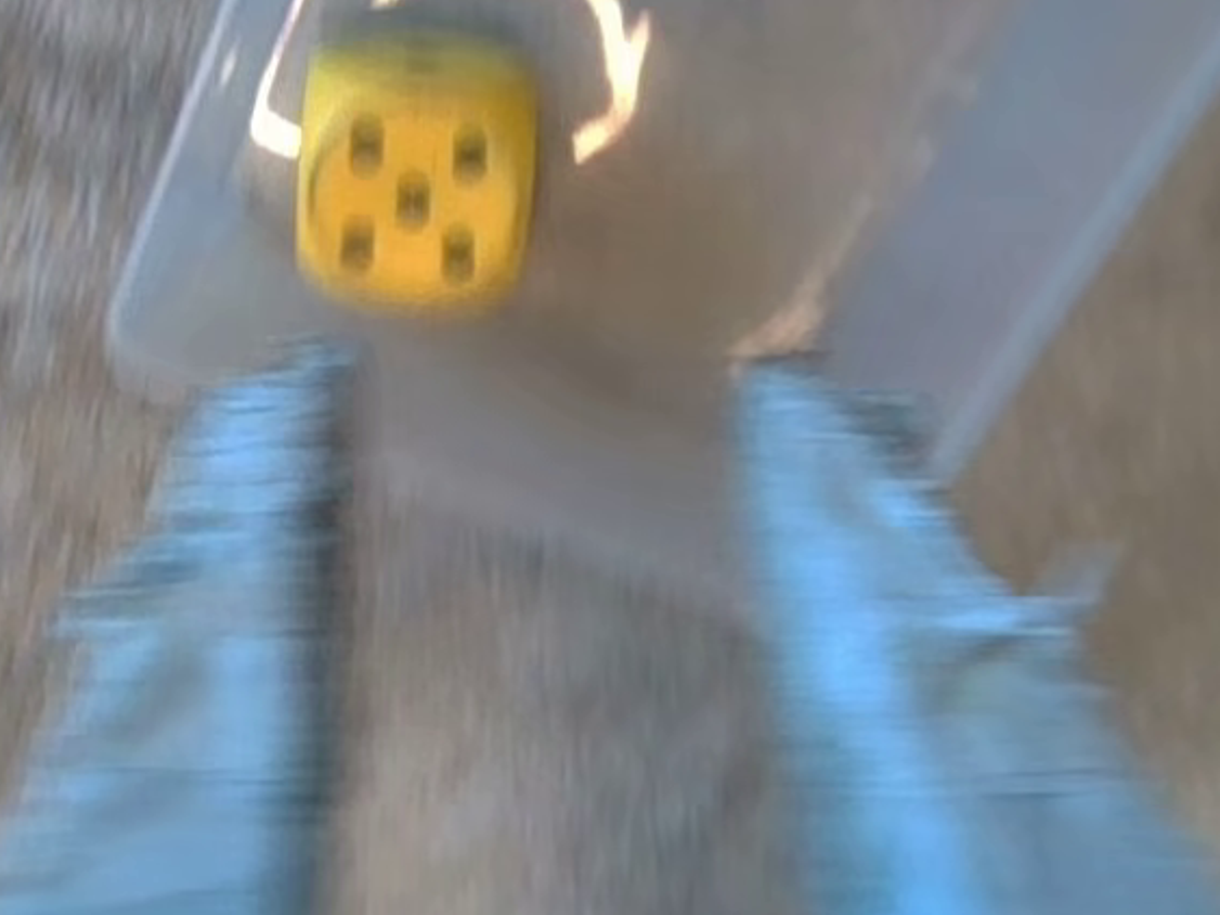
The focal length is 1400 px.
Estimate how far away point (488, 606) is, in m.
0.413
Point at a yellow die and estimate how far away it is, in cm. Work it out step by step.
Pixel: (417, 168)
Edges: (299, 164), (535, 179)
Size in the image = sqrt((535 - 299)^2 + (179 - 164)^2) = 236 px
True size: about 5.1 cm
Distance from the camera = focal length * true size / size in the image = 1400 * 5.1 / 236 = 30.3 cm
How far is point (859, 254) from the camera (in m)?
0.362
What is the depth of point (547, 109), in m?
0.348
